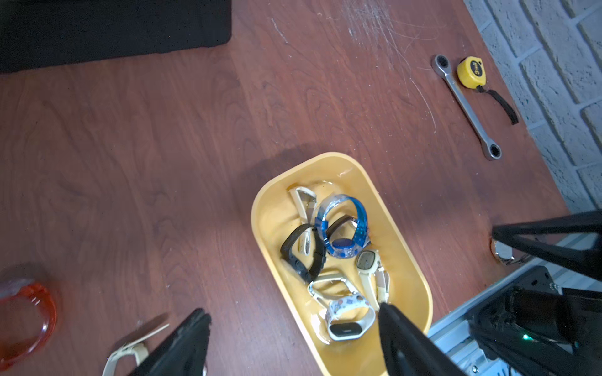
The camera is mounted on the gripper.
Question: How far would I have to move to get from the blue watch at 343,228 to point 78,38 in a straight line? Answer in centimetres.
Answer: 40.2 centimetres

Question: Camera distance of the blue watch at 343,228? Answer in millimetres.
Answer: 311 millimetres

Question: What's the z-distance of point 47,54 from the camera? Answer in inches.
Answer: 10.1 inches

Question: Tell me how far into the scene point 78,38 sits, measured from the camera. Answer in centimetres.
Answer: 25.0 centimetres

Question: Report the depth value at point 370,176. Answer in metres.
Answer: 0.358 metres

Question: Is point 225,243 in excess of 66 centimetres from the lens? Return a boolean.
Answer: false

